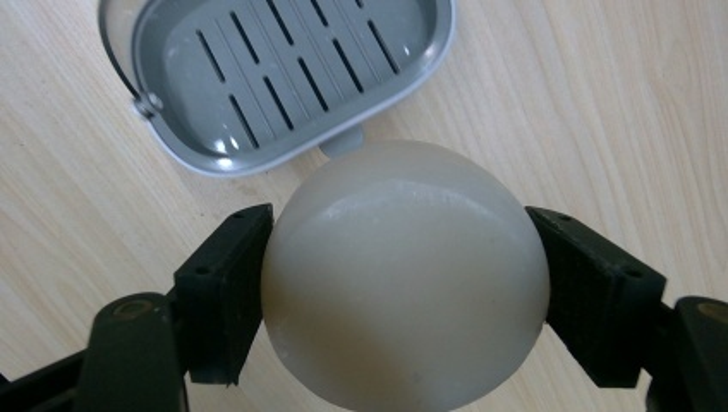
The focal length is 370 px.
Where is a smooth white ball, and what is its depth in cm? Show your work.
Pixel: (406, 290)
Edge pixels: (263, 276), (546, 276)
Size in pixels = 546 - 263 = 283 px
Real size ≈ 6.1 cm
Distance from the camera = focal length × real size / size in pixels = 370 × 6.1 / 283 = 8.0 cm
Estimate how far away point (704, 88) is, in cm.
21.6
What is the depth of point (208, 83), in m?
0.149
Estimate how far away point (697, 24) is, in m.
0.206
